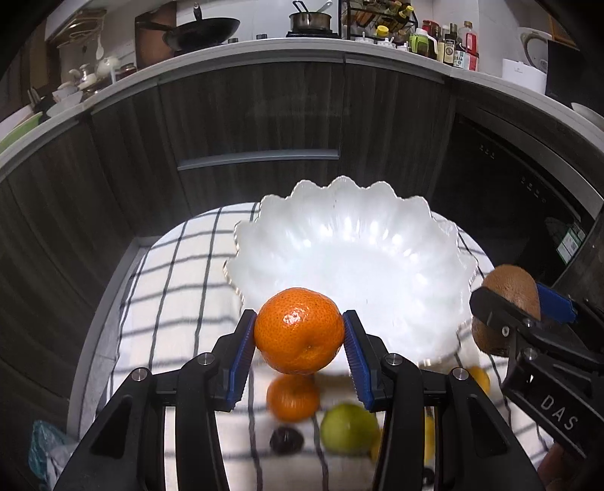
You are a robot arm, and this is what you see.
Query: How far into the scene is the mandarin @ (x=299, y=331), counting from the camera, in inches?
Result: That's 3.8in.
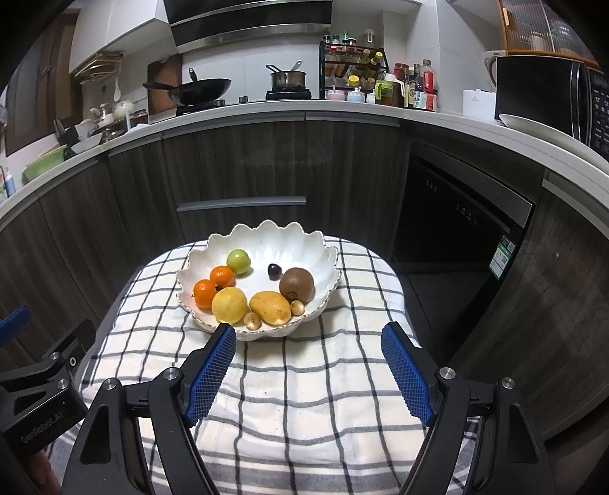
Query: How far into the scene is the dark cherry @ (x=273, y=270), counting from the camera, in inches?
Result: That's 17.4in.
